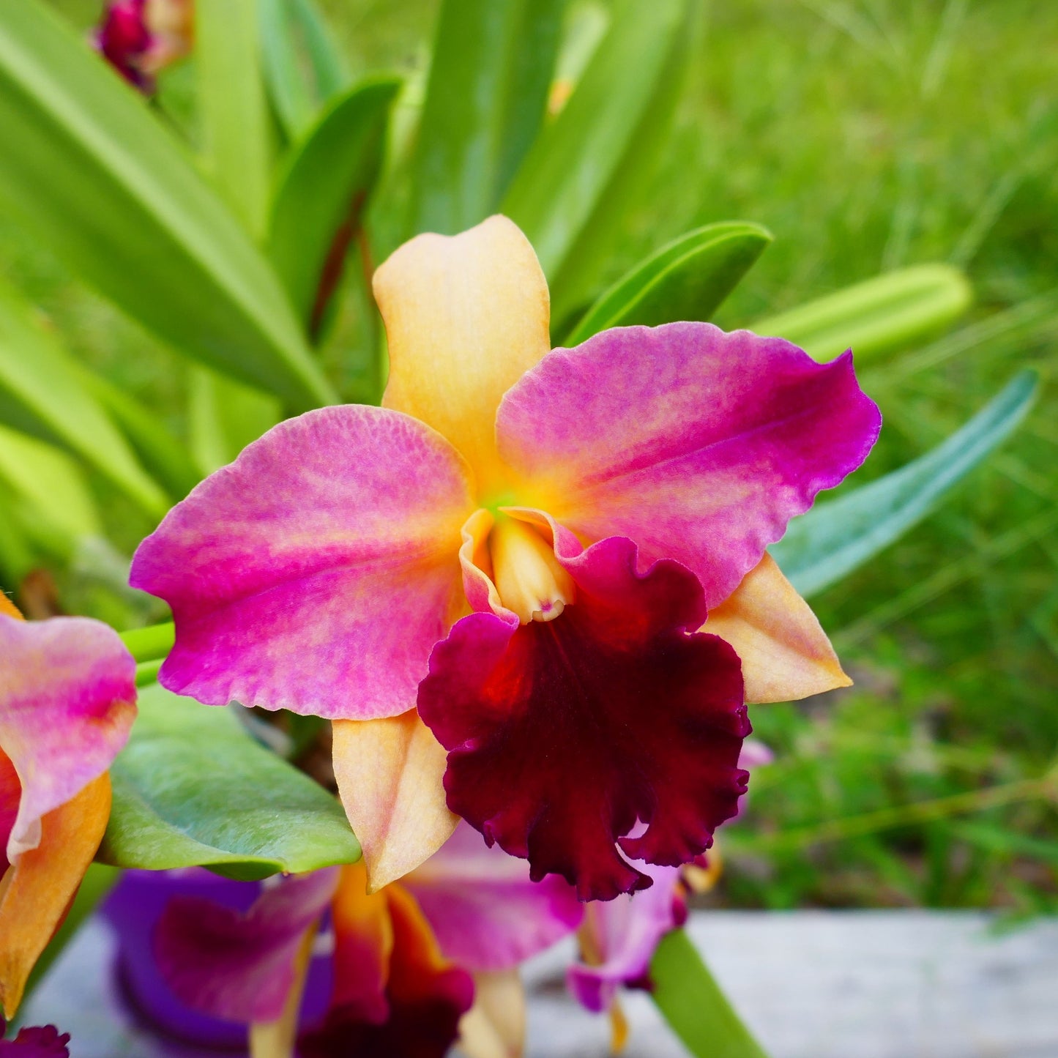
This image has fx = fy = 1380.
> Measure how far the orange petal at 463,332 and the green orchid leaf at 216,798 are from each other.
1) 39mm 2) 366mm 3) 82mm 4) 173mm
3
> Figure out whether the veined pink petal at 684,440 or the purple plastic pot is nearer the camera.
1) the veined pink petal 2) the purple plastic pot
1
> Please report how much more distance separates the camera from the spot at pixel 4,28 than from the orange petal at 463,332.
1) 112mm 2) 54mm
2
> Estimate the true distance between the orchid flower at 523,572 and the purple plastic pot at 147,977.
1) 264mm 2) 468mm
1
